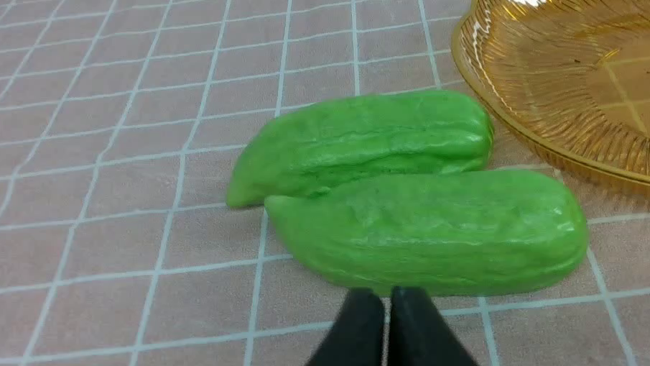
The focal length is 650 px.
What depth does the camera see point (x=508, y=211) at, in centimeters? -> 23.5 centimeters
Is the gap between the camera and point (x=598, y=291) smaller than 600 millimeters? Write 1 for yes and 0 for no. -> 1
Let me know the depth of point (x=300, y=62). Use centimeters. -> 41.5 centimeters
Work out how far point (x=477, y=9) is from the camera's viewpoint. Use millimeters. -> 358 millimeters
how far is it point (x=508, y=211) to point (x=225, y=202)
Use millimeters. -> 149 millimeters
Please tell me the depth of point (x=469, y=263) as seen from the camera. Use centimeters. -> 23.6 centimeters
